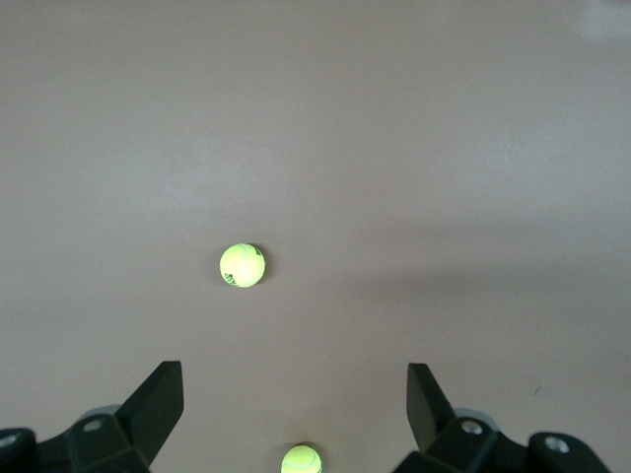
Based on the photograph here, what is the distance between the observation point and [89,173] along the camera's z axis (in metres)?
0.61

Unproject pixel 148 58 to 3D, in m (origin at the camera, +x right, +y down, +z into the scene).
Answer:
(-0.268, -0.287, 0.596)

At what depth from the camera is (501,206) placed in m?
0.62

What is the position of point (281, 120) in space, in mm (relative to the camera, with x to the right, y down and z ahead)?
(-59, -191, 606)

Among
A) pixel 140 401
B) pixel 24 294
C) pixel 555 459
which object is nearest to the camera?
pixel 555 459

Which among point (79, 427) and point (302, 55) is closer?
point (79, 427)

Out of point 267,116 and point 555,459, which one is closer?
point 555,459

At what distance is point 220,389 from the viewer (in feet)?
2.15

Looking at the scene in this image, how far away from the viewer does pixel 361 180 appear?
616 millimetres

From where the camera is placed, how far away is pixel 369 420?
0.66 meters

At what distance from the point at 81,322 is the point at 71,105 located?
35.6 centimetres

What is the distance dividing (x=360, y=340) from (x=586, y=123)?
19.96 inches

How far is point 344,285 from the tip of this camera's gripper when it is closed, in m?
0.47

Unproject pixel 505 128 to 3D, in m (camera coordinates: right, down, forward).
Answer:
(0.299, -0.180, 0.608)

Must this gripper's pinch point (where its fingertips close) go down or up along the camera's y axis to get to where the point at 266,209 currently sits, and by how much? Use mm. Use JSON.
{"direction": "up", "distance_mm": 113}

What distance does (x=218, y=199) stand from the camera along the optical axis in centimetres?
62.0

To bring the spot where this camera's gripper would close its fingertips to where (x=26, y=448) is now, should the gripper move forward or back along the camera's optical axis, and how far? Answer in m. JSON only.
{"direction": "back", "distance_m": 0.068}

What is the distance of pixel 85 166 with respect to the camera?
2.014 feet

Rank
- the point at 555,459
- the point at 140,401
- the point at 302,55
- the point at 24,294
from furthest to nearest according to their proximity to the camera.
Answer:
the point at 24,294
the point at 302,55
the point at 140,401
the point at 555,459

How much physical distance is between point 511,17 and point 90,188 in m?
0.72

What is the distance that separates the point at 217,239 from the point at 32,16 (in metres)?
0.45

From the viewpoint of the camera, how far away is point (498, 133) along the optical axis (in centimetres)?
60.8

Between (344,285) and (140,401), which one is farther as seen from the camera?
(344,285)

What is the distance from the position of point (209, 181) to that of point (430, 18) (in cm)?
43.1

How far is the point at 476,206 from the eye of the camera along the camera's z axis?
62.1 cm

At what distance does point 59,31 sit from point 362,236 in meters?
0.57

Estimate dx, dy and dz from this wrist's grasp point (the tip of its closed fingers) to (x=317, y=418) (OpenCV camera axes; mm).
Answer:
(9, 246, 497)
